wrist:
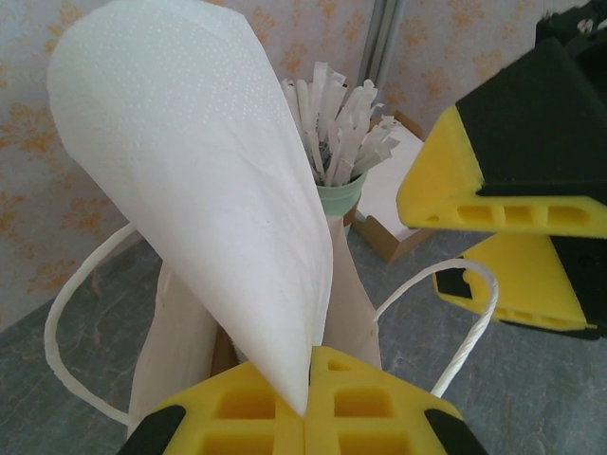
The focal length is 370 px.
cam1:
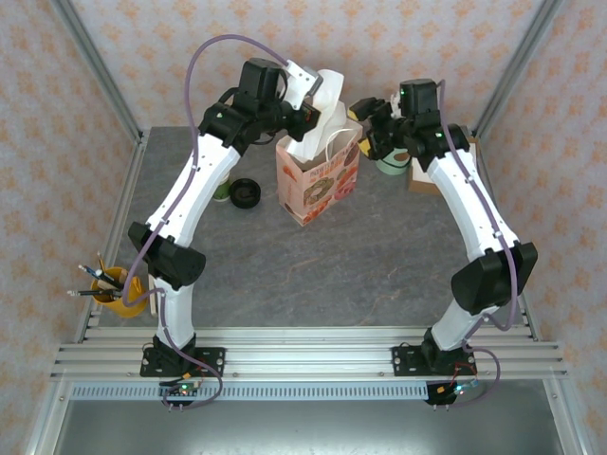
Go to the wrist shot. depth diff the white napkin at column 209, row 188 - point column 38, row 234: -0.338 meters
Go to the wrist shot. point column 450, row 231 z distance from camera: 0.587 meters
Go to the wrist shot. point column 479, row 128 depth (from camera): 0.111 meters
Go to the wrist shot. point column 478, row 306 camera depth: 0.178 meters
